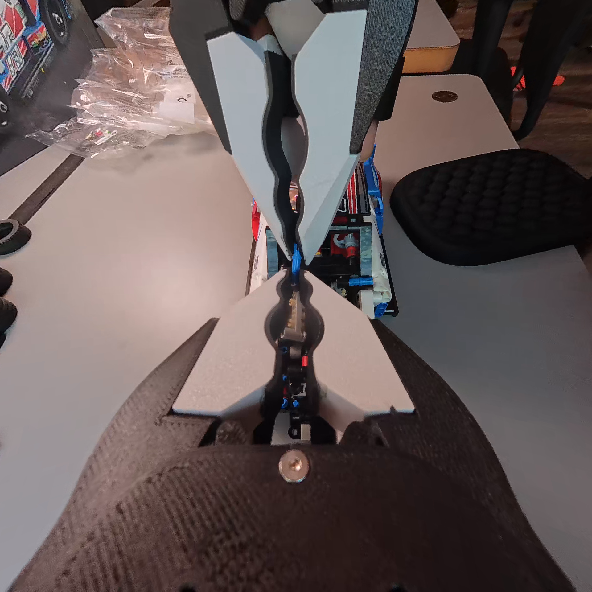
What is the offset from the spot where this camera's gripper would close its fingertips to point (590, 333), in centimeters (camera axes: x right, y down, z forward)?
(22.0, 4.3, 3.3)

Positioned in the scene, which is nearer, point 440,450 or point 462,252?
point 440,450

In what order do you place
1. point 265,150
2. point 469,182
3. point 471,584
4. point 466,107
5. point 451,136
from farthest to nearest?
point 466,107, point 451,136, point 469,182, point 265,150, point 471,584

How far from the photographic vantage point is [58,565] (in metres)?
0.04

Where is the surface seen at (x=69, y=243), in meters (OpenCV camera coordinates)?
(-0.250, -0.058, 0.274)

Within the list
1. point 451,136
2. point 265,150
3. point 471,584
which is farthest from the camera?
point 451,136

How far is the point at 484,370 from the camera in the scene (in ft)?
0.58

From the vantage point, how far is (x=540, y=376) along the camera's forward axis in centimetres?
17.4

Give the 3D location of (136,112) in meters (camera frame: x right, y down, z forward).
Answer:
(-0.210, -0.242, 0.327)

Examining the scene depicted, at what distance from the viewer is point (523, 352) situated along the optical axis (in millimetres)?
182

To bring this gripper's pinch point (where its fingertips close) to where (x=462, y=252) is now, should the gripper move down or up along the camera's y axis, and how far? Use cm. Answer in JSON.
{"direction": "up", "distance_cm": 2.3}

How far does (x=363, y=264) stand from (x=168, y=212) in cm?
24.2

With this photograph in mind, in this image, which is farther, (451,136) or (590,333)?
(451,136)

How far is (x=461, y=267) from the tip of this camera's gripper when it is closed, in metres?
0.17

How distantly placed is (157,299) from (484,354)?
0.898 feet

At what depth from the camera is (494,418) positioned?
0.533 ft

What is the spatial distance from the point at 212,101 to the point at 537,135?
2.18 meters

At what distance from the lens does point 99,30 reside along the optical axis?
47.8 centimetres

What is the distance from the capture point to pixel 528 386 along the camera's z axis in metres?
0.17

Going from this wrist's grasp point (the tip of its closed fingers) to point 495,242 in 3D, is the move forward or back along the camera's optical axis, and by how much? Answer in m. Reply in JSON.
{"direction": "forward", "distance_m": 0.060}

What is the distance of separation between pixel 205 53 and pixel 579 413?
0.29 m

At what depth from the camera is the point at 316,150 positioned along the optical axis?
106 mm

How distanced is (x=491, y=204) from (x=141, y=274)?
0.34 m

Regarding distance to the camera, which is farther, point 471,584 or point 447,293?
point 447,293

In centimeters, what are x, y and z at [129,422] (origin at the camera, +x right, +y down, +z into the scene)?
(-4.1, 3.1, 6.1)

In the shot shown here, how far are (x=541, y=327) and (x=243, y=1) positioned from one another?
0.27 m

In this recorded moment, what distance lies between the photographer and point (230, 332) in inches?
3.51
